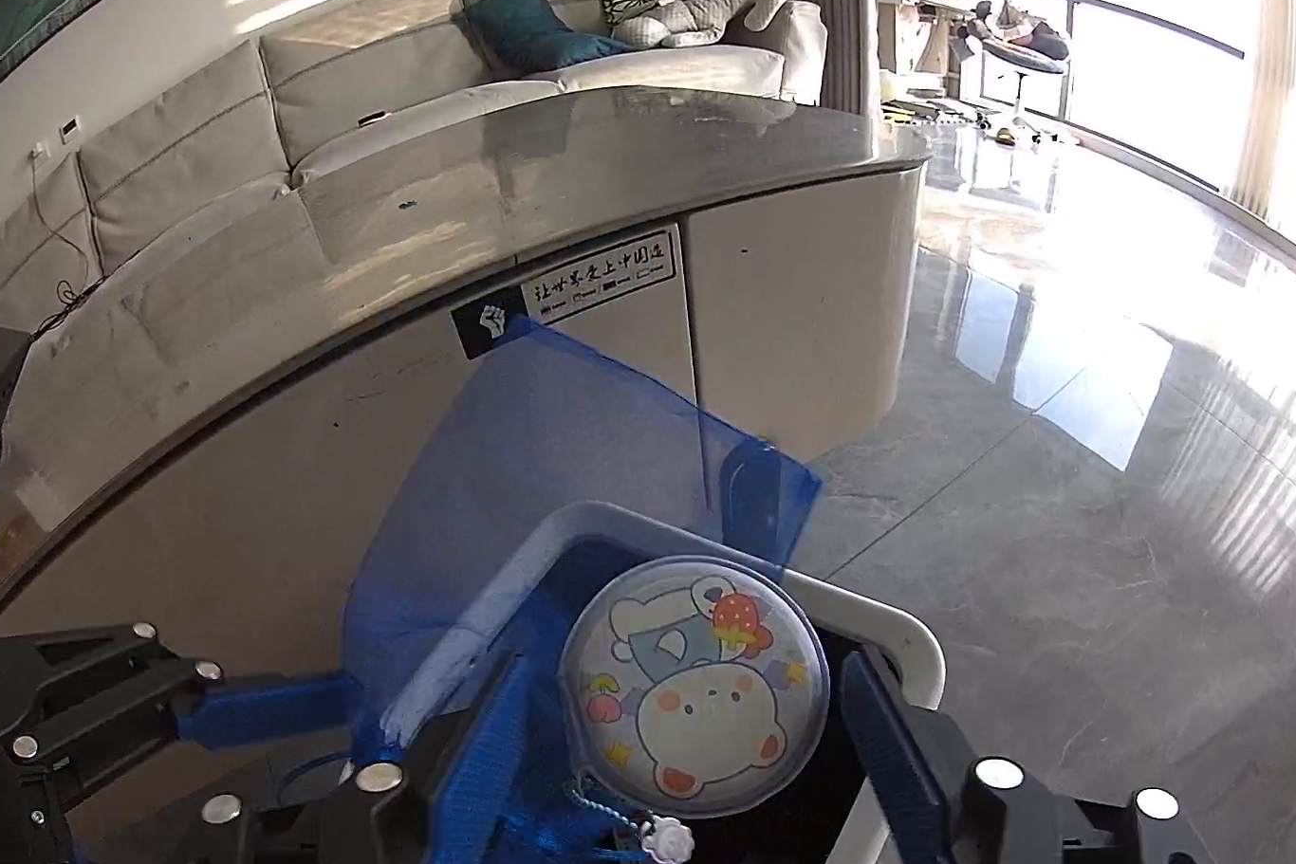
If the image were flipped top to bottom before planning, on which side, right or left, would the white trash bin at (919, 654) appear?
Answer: Right.
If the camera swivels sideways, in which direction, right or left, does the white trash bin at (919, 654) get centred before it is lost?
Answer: Right.
